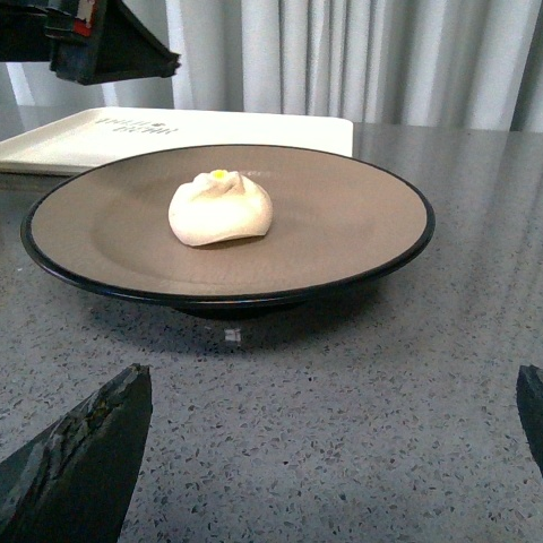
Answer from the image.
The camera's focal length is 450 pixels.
Give the along-axis distance from the fingertip plane to the plate at [378, 216].
In the gripper's forward direction, the gap from the tips to the plate at [378, 216] measures 18.1 cm.
How far should you strafe to line up with the plate at [378, 216]?
To be in line with the plate at [378, 216], the fingertips should slide 4.7 cm right.
